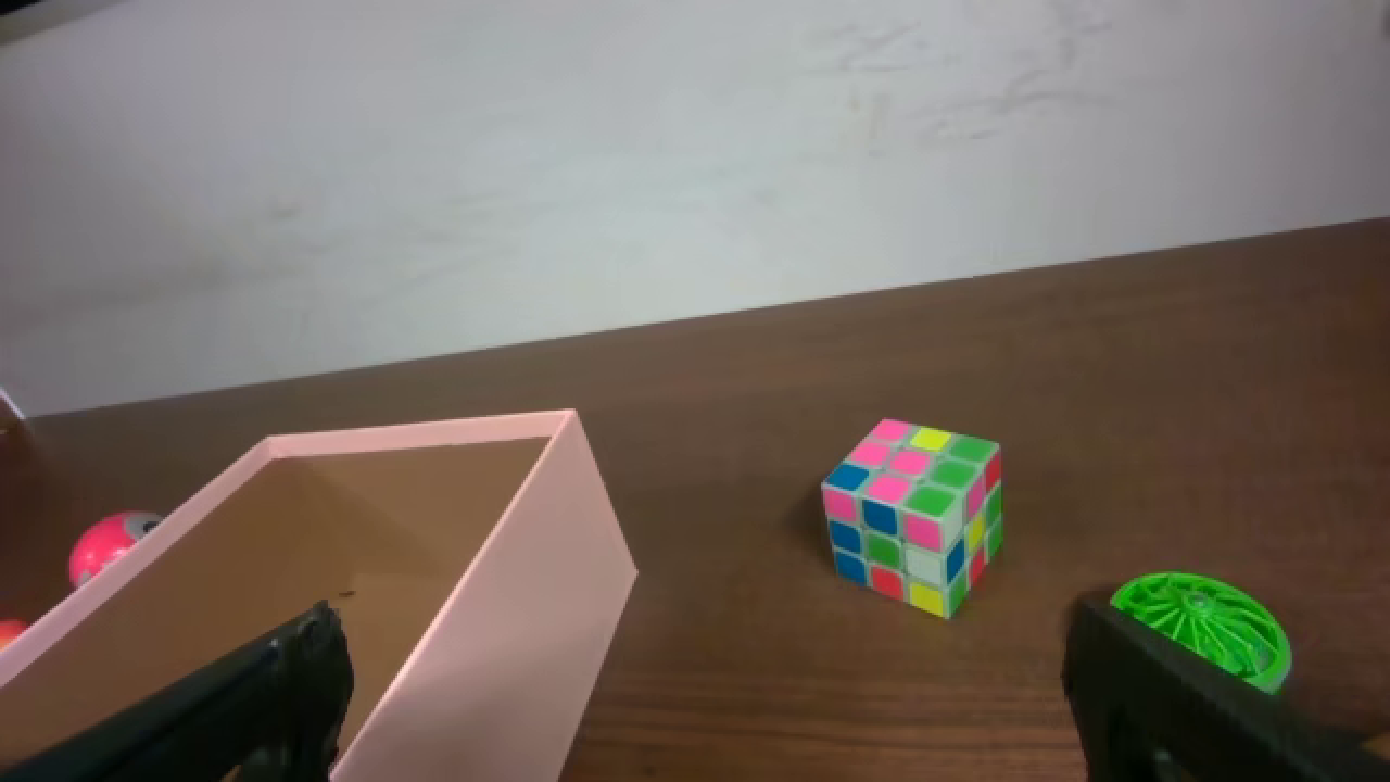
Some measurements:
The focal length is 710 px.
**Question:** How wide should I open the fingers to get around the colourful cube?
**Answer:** Somewhere near 8 cm.

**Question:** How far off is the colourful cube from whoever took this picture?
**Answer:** I'd say 29 cm.

